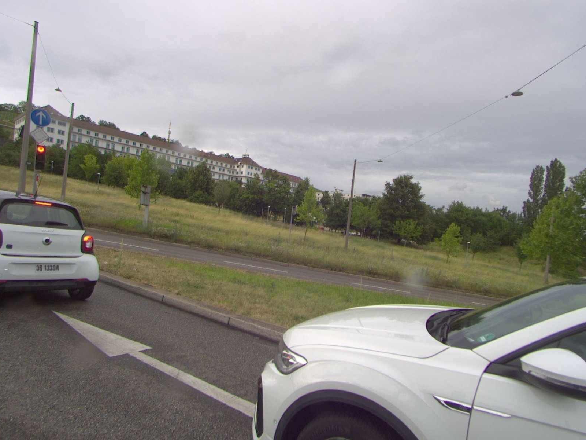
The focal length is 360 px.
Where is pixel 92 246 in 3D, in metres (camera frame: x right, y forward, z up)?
(-3.13, 5.67, -0.41)

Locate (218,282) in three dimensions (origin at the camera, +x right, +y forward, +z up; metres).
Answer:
(-1.90, 9.24, -1.53)

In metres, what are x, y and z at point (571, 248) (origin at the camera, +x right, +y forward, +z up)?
(20.01, 25.76, -1.99)

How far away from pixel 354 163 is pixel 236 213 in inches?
1658

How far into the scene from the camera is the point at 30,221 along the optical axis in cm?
572

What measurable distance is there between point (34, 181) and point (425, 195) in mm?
71825

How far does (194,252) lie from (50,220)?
509 inches

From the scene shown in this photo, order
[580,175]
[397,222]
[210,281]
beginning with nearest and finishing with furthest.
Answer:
1. [210,281]
2. [580,175]
3. [397,222]

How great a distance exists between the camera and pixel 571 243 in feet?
87.3

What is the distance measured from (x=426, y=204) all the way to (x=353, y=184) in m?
39.4

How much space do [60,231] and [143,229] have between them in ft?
54.6

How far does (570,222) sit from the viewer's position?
83.6 feet

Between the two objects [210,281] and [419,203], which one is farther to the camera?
[419,203]

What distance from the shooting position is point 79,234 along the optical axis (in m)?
5.42

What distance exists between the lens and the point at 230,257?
1939 cm

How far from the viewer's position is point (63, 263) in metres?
5.14

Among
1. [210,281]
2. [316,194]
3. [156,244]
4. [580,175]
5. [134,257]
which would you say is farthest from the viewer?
[316,194]

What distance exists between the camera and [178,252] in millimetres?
17442

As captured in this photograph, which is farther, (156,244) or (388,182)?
(388,182)

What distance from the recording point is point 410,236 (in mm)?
68225

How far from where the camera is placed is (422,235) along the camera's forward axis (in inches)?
2920

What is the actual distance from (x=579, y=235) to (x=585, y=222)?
1152 mm

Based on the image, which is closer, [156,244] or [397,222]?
[156,244]
